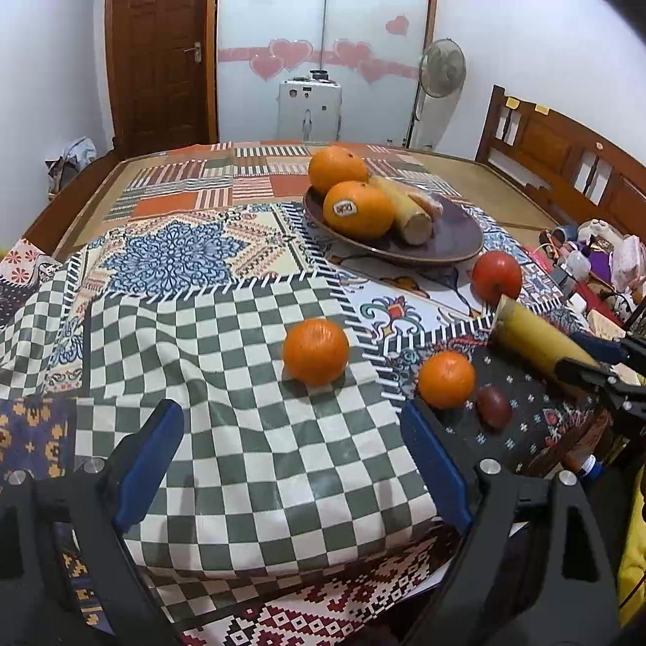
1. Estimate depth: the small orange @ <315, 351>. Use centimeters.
Somewhere near 15.7 centimeters.
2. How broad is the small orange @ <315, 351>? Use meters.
That'd be about 0.036 meters.
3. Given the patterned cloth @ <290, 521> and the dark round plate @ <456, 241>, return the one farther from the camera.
That would be the dark round plate.
